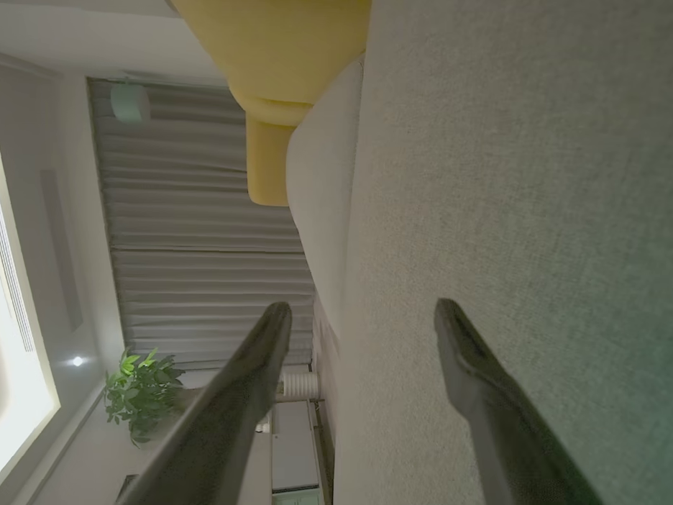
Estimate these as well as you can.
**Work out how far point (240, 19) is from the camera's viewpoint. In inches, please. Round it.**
Close to 24 in.

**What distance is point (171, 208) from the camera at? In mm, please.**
It's 3716 mm away.

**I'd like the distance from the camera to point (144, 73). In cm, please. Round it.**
It's about 296 cm away.

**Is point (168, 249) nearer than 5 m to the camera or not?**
yes

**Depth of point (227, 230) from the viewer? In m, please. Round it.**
It's about 3.87 m away.

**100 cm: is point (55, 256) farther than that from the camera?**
yes

